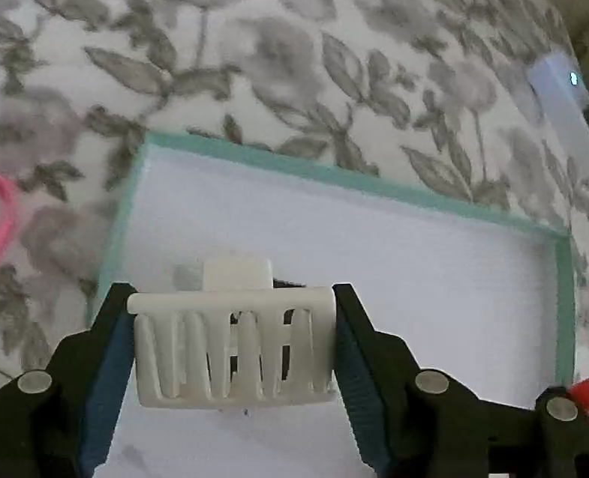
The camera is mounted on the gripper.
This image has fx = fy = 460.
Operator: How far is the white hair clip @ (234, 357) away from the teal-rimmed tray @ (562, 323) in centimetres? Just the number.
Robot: 27.0
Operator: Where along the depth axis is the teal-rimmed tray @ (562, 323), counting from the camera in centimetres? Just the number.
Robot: 28.0
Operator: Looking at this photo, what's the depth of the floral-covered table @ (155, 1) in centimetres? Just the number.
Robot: 26.2
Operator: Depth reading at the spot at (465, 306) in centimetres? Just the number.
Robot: 27.7
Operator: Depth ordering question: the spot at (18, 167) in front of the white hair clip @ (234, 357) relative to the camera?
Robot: No.
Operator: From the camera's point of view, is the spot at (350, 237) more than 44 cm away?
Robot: No.
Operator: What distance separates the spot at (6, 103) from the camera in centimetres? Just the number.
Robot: 21.5
